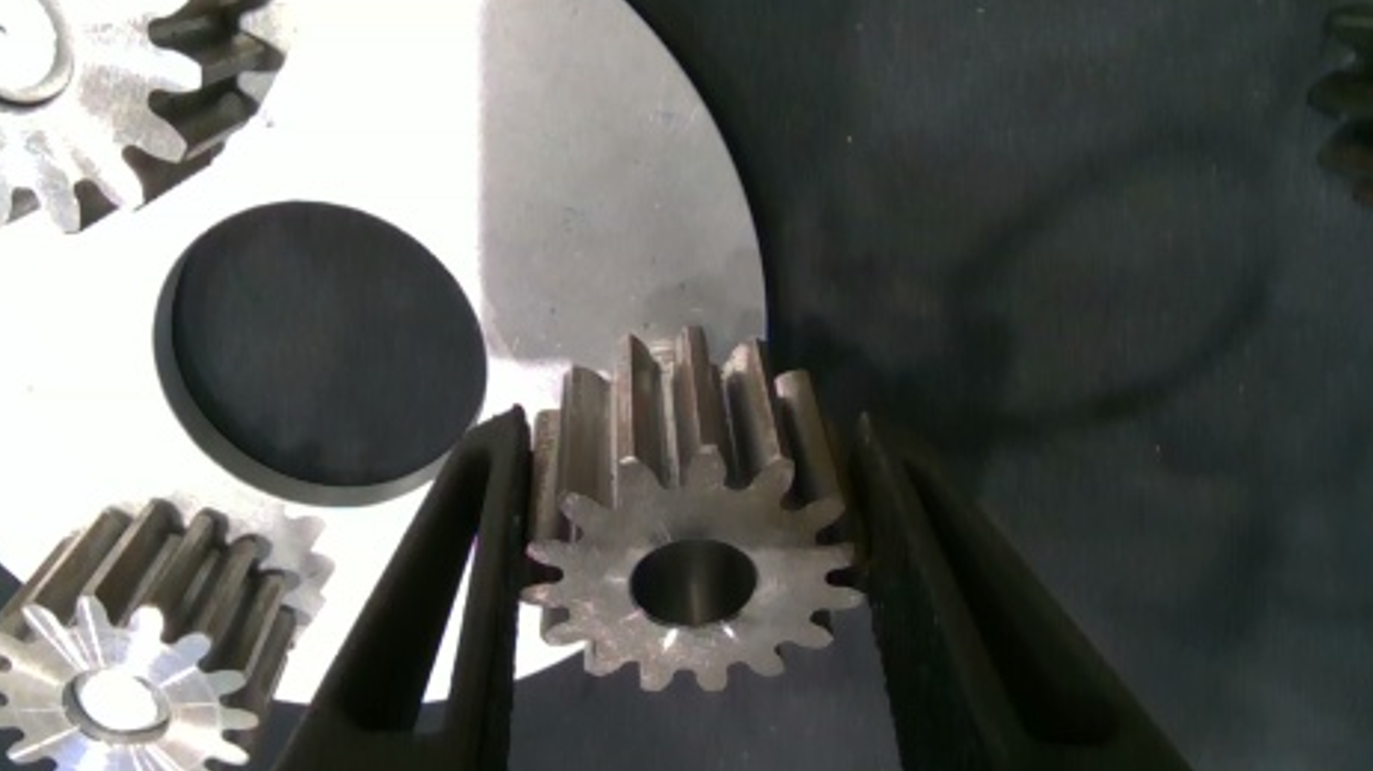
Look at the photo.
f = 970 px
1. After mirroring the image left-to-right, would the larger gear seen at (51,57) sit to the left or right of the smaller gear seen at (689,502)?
right
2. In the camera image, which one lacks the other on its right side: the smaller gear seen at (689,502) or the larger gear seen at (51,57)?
the smaller gear
